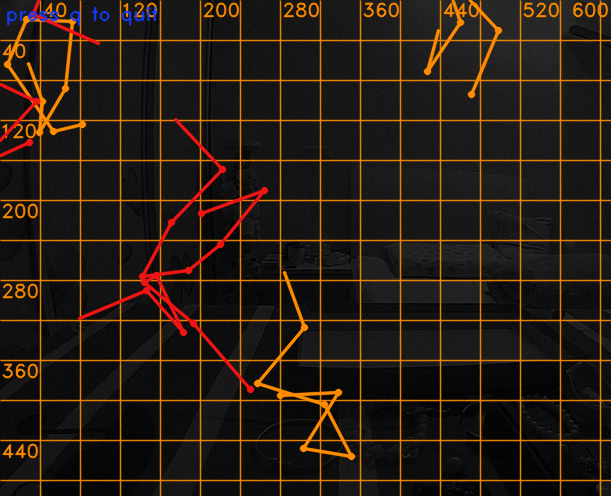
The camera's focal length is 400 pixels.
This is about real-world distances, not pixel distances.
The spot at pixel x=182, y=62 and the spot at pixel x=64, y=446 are 2.07 m apart.
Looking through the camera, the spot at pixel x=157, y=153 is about 1.70 m away.
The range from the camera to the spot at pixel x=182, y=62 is 1.91 m.
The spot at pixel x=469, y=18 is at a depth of 2.24 m.
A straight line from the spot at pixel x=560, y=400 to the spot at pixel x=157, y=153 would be 1.77 m long.
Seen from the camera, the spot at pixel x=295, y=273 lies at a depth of 2.19 m.
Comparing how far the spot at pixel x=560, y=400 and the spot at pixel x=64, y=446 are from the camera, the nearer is the spot at pixel x=64, y=446.
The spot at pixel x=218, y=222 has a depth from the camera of 2.50 m.
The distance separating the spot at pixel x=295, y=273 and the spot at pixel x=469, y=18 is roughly 2.09 m.
